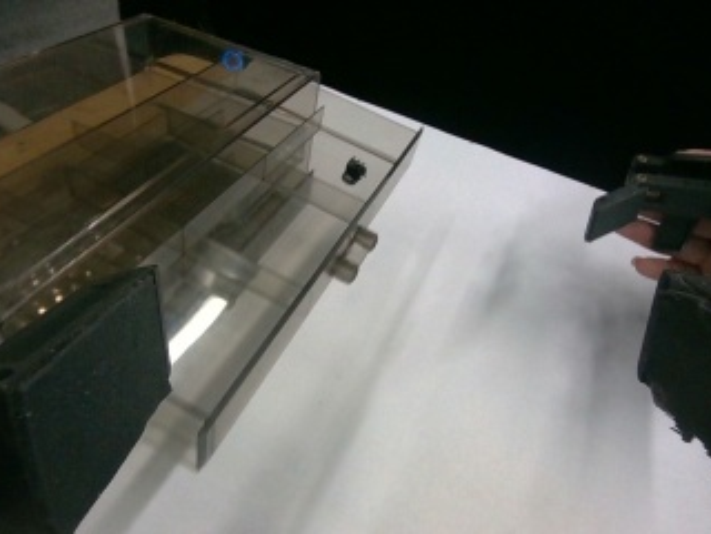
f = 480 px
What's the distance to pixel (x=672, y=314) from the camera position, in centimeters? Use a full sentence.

The range from the camera to pixel (x=672, y=314) is 7.7cm.

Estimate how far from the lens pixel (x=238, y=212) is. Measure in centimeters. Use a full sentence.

The camera sees pixel (x=238, y=212) at a depth of 26.6cm.

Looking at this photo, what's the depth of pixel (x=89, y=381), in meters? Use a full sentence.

The z-distance from the camera to pixel (x=89, y=381) is 0.068m.

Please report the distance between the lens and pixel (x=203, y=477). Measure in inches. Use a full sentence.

The camera is separated from pixel (x=203, y=477) by 9.1in.

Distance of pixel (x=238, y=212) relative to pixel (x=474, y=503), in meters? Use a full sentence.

Pixel (x=474, y=503) and pixel (x=238, y=212) are 0.197m apart.

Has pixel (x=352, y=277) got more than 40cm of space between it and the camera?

Nope

